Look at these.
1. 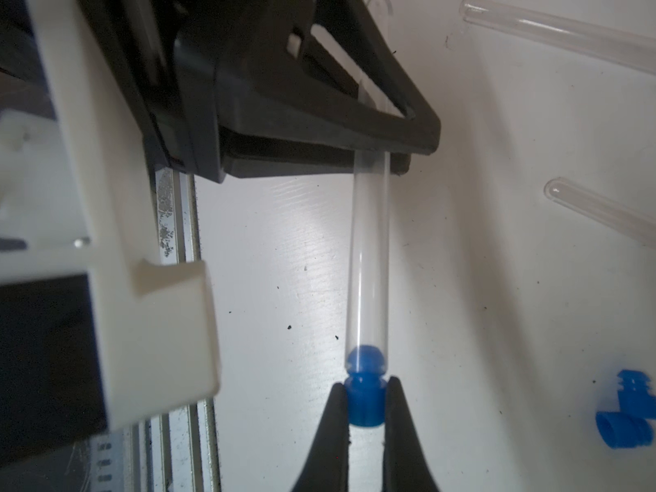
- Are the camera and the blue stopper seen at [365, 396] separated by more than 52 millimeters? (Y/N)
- Y
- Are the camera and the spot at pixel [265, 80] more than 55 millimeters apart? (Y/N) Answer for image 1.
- Y
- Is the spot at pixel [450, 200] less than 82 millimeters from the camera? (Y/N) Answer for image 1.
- N
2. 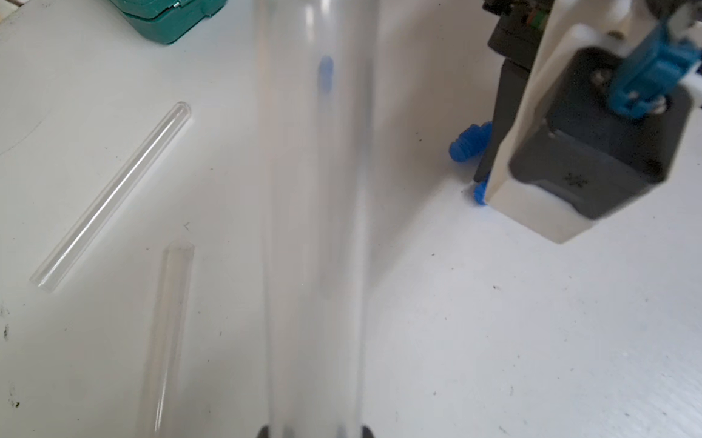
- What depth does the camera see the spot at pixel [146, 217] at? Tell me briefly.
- The spot at pixel [146, 217] sits 262 millimeters from the camera.
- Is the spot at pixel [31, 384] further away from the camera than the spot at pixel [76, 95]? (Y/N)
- N
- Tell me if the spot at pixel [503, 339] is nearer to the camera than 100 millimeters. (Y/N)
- N
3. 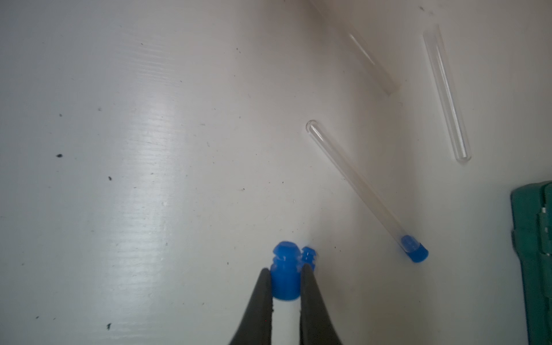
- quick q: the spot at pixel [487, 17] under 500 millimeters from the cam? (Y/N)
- Y
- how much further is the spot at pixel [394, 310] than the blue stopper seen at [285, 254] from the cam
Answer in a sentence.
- With the blue stopper seen at [285, 254] set to zero depth, the spot at pixel [394, 310] sits at 85 millimeters.
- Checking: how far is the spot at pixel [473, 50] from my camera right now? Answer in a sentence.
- Along the camera's viewing axis, the spot at pixel [473, 50] is 236 millimeters out.
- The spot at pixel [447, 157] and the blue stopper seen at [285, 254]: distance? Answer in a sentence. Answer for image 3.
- The direct distance between the spot at pixel [447, 157] and the blue stopper seen at [285, 254] works out to 219 millimeters.
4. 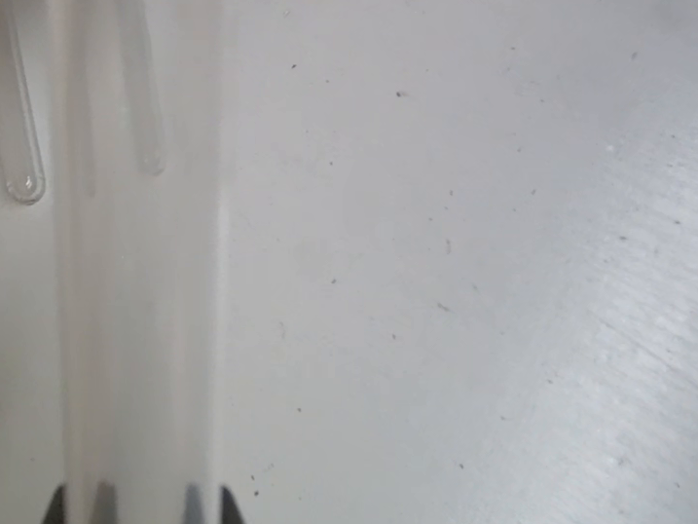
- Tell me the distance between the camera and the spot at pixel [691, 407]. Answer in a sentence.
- In camera coordinates, the spot at pixel [691, 407] has a depth of 233 millimeters.
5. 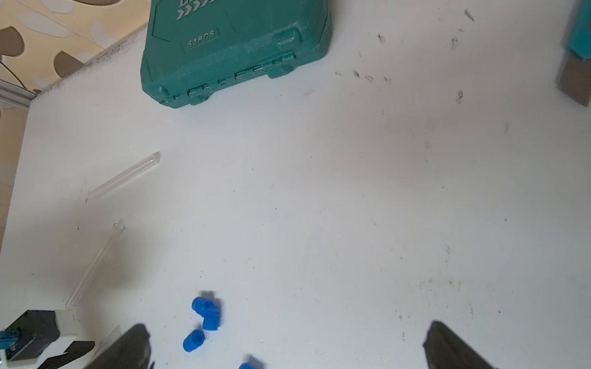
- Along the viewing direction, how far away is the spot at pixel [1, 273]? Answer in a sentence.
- Relative to the camera, the spot at pixel [1, 273] sits at a depth of 544 millimeters.
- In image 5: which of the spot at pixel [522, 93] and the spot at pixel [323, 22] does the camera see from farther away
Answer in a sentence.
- Comparing how far the spot at pixel [522, 93] and the spot at pixel [323, 22] are from the camera, the farther is the spot at pixel [323, 22].
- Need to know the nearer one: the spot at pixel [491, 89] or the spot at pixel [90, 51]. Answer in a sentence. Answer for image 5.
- Between the spot at pixel [491, 89] and the spot at pixel [90, 51], the lens is nearest to the spot at pixel [491, 89].
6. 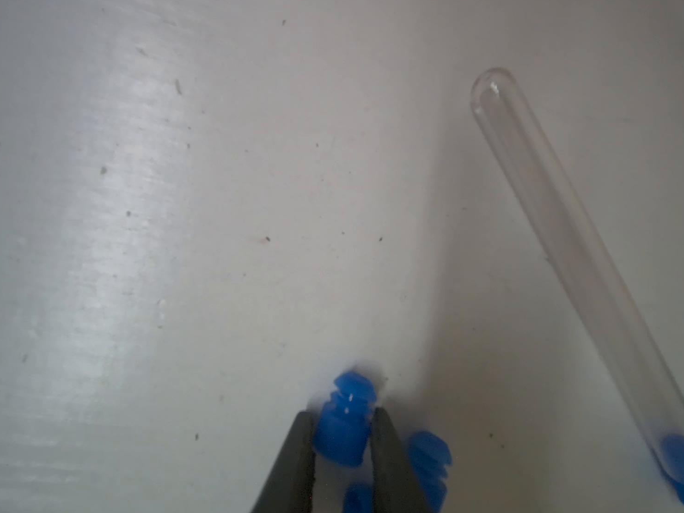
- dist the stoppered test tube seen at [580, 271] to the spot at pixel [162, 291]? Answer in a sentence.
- Going straight from the stoppered test tube seen at [580, 271] to the spot at pixel [162, 291] covers 144 millimeters.
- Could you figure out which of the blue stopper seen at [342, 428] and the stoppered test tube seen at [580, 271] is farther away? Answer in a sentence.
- Between the stoppered test tube seen at [580, 271] and the blue stopper seen at [342, 428], the one that lies farther from the camera is the stoppered test tube.
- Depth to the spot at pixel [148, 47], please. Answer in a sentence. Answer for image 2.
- The spot at pixel [148, 47] appears at a camera distance of 328 millimeters.
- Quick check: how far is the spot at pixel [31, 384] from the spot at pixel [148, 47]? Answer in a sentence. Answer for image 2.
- Measured in 3D, the distance from the spot at pixel [31, 384] to the spot at pixel [148, 47] is 250 millimeters.
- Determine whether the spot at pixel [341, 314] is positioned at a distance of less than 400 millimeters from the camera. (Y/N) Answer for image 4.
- Y
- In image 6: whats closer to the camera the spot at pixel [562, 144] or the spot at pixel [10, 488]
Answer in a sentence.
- The nearer to the camera, of the spot at pixel [562, 144] and the spot at pixel [10, 488], is the spot at pixel [10, 488].
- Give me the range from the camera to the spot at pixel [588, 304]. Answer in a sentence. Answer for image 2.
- The estimated depth of the spot at pixel [588, 304] from the camera is 222 millimeters.
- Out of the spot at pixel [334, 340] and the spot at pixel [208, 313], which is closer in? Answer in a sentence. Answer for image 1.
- When the spot at pixel [334, 340] and the spot at pixel [208, 313] are compared by distance to the camera, the closer is the spot at pixel [208, 313].
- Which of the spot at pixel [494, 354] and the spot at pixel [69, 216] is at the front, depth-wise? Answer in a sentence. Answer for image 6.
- Of the spot at pixel [494, 354] and the spot at pixel [69, 216], nearest the camera position is the spot at pixel [69, 216].
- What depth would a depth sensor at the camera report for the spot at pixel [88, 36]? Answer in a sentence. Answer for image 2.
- The camera sees the spot at pixel [88, 36] at a depth of 340 millimeters.
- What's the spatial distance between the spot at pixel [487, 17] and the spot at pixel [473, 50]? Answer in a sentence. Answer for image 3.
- As the crow flies, the spot at pixel [487, 17] to the spot at pixel [473, 50] is 56 millimeters.
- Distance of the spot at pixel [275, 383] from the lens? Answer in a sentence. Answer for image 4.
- Looking through the camera, the spot at pixel [275, 383] is about 217 millimeters away.
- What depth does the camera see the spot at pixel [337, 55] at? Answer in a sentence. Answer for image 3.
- The range from the camera to the spot at pixel [337, 55] is 202 millimeters.
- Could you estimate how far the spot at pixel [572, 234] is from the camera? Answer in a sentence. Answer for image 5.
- Seen from the camera, the spot at pixel [572, 234] lies at a depth of 189 millimeters.
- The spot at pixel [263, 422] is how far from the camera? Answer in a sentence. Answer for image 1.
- The spot at pixel [263, 422] is at a depth of 221 millimeters.
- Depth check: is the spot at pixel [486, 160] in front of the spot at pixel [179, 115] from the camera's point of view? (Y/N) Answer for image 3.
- N
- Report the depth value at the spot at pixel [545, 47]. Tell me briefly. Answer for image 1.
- The depth of the spot at pixel [545, 47] is 179 millimeters.
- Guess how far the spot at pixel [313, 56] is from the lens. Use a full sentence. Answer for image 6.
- The camera's distance to the spot at pixel [313, 56] comes out to 98 millimeters.
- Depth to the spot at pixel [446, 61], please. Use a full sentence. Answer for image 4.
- The camera's distance to the spot at pixel [446, 61] comes out to 232 millimeters.
